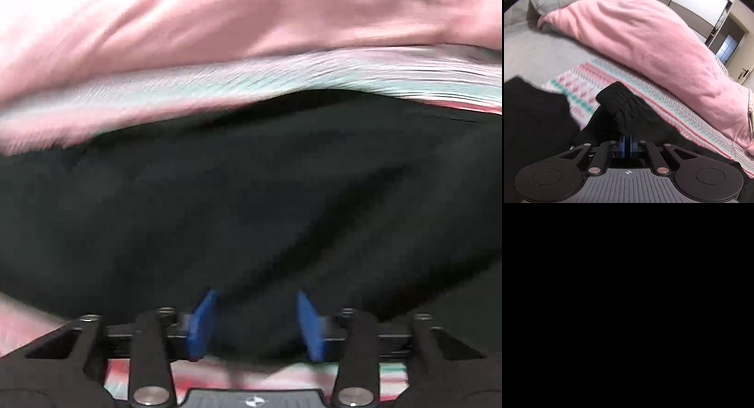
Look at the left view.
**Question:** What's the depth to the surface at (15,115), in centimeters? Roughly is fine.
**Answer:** About 46 centimeters.

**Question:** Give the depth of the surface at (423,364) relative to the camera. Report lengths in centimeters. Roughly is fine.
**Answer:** About 6 centimeters.

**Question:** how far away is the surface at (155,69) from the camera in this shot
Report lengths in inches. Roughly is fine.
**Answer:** About 17 inches.

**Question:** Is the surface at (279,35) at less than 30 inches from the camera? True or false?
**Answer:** True.

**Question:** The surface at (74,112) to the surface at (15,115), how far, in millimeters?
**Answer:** About 161 millimeters.

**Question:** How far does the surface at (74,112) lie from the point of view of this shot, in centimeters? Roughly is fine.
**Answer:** About 41 centimeters.

